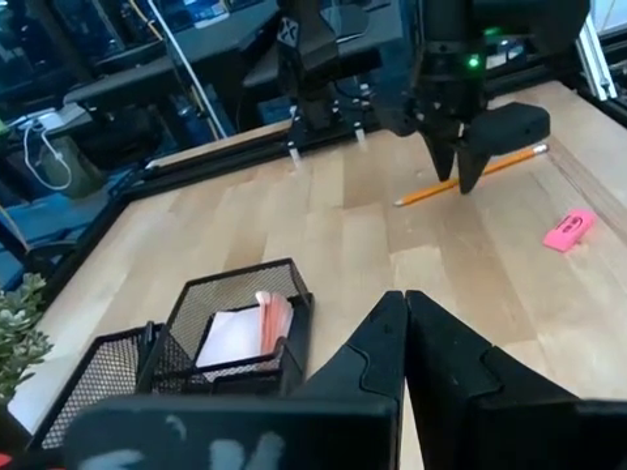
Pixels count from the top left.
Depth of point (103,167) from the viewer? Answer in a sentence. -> The z-distance from the camera to point (103,167) is 3.242 meters.
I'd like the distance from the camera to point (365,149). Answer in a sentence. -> The camera sees point (365,149) at a depth of 0.619 meters.
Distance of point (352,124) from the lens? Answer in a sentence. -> Relative to the camera, point (352,124) sits at a depth of 0.663 meters.
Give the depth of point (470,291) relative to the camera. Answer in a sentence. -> From the viewpoint of this photo, point (470,291) is 0.334 meters away.
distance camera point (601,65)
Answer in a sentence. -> From the lens, point (601,65) is about 0.506 meters away.
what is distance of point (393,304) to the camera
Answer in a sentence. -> The camera sees point (393,304) at a depth of 0.095 meters.
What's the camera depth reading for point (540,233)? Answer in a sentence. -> Relative to the camera, point (540,233) sits at a depth of 0.357 meters.
